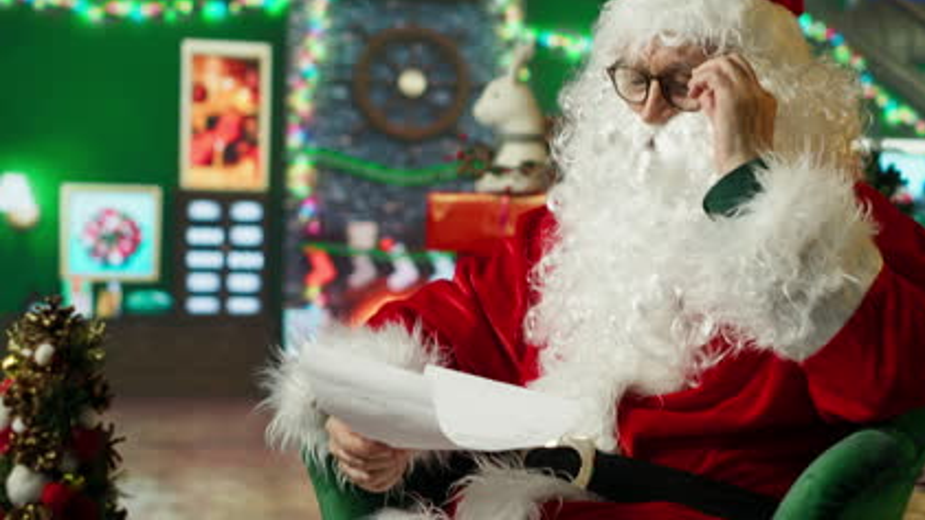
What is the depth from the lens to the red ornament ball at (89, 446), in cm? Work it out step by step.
Edge pixels: (73, 441), (105, 441)
Real span across the line of sight ≈ 5.5 cm
Span in pixels = 105 - 73 = 32 px
Focal length ≈ 1290 px
Depth = focal length · real span / span in pixels = 1290 · 5.5 / 32 = 221.7 cm
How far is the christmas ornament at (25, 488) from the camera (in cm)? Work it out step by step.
Edge pixels: (20, 464), (20, 507)
Real span across the line of sight ≈ 7.2 cm
Span in pixels = 507 - 464 = 43 px
Depth = focal length · real span / span in pixels = 1290 · 7.2 / 43 = 216.0 cm
